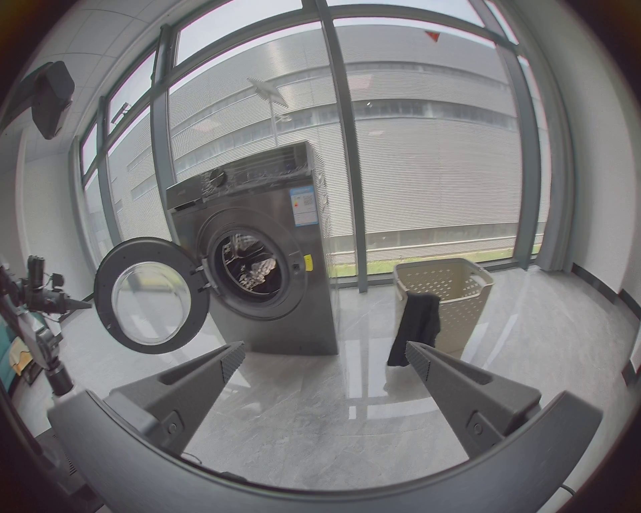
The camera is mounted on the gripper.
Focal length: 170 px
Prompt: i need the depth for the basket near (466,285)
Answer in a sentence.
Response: It's 25.3 inches away.

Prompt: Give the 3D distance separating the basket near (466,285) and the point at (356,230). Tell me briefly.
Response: Looks like 25.9 inches.

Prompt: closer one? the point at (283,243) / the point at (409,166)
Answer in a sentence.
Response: The point at (283,243) is closer to the camera.

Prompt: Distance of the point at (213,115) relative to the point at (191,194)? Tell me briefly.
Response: Looks like 39.8 inches.

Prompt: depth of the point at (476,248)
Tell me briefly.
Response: Somewhere near 43.5 inches.

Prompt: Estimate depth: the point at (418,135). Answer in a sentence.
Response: It's roughly 33.6 inches from the lens.

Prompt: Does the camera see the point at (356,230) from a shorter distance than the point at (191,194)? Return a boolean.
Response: false

